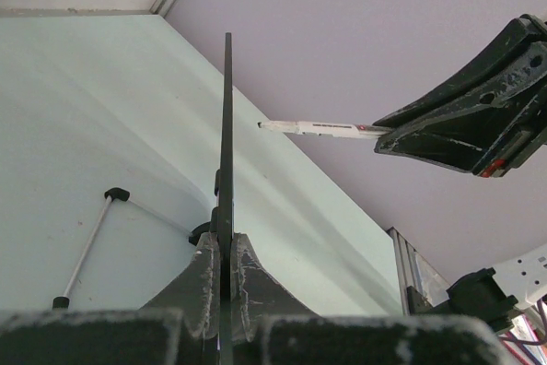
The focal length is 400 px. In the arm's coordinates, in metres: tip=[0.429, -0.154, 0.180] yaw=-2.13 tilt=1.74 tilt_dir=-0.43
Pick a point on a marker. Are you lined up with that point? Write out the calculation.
Marker: at (302, 127)
Going straight down, the gripper lands: below the image
Gap right in the image ≈ 0.065 m
Gap up in the image ≈ 0.159 m
Image right, in the arm's axes = (cos(yaw), sin(yaw)) = (cos(-2.13), sin(-2.13)) = (-0.531, -0.848)
Image up, in the arm's axes = (-sin(yaw), cos(yaw)) = (0.848, -0.531)
Move = gap right × image right + gap up × image up = 0.065 × (-0.531, -0.848) + 0.159 × (0.848, -0.531) = (0.100, -0.140) m
New position = tip + move = (0.429, -0.154) + (0.100, -0.140) = (0.529, -0.294) m
Distance to move = √(0.100² + (-0.140)²) = 0.172 m
Lined up (within 0.02 m)? 0.172 ≥ 0.02, so no
